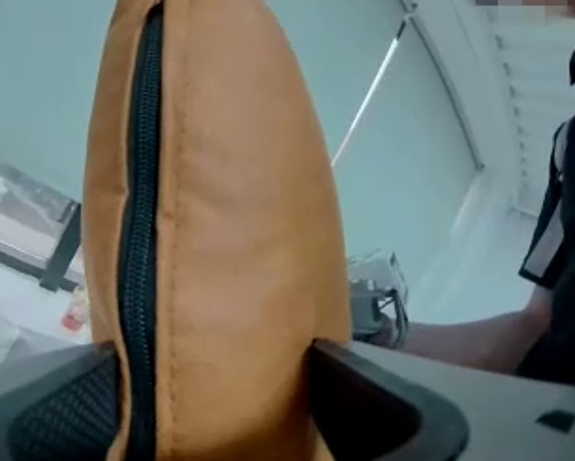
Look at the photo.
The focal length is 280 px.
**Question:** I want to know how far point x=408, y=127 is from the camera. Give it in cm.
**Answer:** About 168.9 centimetres.

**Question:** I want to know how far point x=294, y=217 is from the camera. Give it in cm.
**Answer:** About 9.2 centimetres.

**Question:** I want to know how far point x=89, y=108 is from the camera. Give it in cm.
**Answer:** About 72.8 centimetres.

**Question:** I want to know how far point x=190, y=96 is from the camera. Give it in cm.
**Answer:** About 7.1 centimetres.

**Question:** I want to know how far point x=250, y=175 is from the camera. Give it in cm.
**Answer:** About 8.1 centimetres.

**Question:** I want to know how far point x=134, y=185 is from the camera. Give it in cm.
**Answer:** About 6.6 centimetres.

